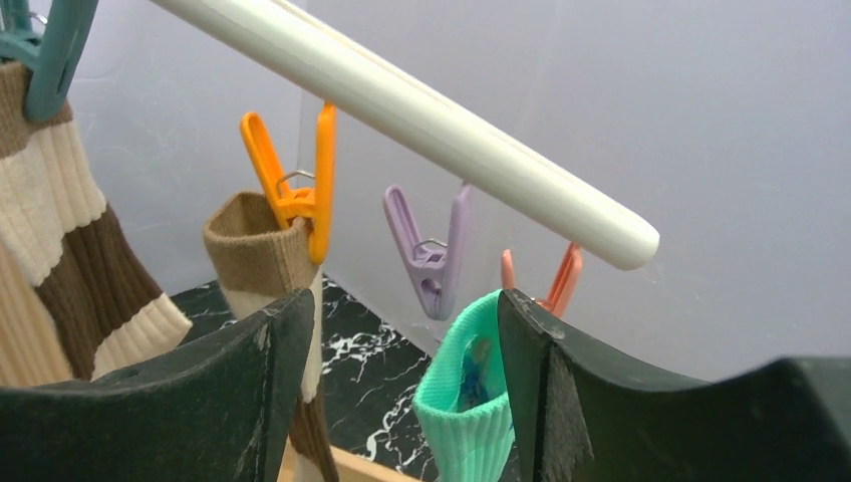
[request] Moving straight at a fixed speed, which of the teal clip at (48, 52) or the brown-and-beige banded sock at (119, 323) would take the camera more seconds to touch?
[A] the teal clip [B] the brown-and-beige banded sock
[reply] B
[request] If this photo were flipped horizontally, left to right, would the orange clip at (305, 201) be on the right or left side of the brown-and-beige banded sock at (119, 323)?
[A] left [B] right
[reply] A
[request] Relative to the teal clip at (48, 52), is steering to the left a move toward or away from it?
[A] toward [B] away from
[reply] A
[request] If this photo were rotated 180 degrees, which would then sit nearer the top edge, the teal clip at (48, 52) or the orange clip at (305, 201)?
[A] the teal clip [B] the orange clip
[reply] B
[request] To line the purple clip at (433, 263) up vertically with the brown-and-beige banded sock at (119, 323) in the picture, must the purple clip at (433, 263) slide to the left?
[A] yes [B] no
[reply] A
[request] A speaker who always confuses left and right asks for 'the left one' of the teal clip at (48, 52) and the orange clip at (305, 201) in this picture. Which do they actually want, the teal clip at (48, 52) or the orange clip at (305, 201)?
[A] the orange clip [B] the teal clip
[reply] A
